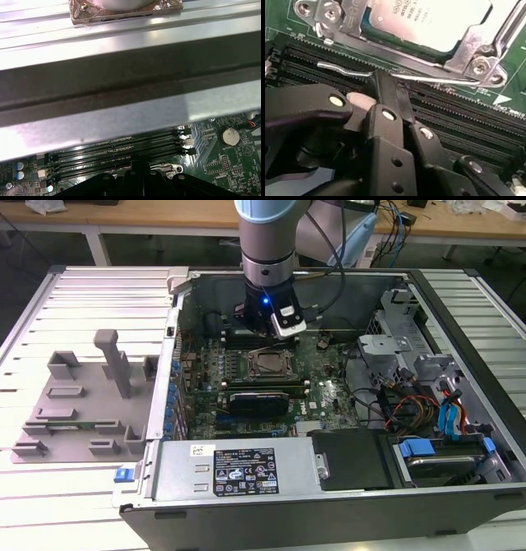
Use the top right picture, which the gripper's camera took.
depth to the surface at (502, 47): 16 cm
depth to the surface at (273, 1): 15 cm
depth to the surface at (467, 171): 12 cm
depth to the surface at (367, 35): 15 cm
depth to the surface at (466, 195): 10 cm
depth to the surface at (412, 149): 12 cm
